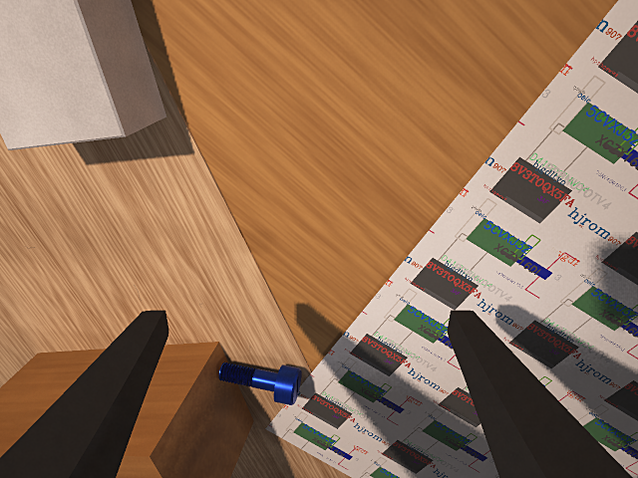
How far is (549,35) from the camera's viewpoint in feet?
0.489

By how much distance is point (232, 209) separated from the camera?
0.207 m

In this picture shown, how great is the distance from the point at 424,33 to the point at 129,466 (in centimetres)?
20.6

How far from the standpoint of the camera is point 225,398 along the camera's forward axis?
0.247 meters

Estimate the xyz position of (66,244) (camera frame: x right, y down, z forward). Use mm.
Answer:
(-131, 3, 238)

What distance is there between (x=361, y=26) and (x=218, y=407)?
19.3 cm

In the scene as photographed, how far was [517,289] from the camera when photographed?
0.635 feet

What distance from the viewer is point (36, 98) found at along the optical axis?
164 mm

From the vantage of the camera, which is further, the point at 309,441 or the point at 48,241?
the point at 309,441

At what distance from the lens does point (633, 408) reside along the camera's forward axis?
0.210 m

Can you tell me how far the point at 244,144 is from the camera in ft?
0.626

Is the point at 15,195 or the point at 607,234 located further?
the point at 15,195

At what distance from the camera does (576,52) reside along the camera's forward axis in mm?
149

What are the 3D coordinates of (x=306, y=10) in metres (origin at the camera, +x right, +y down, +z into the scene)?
(-0.004, -0.080, 0.161)

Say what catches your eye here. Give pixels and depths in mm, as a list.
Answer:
- box (73, 73): 157 mm
- bolt (265, 380): 235 mm
- block (170, 419): 203 mm

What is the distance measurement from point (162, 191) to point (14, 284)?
124mm

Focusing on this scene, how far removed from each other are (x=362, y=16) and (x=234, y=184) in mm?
85

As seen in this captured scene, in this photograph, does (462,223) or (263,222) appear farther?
(263,222)
